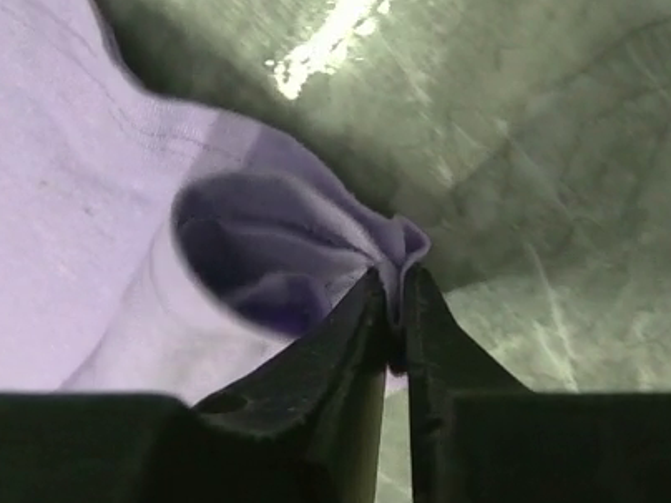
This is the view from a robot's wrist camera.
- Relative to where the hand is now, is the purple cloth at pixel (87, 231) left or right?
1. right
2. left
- 2
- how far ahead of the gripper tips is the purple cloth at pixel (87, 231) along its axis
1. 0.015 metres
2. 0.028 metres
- 2
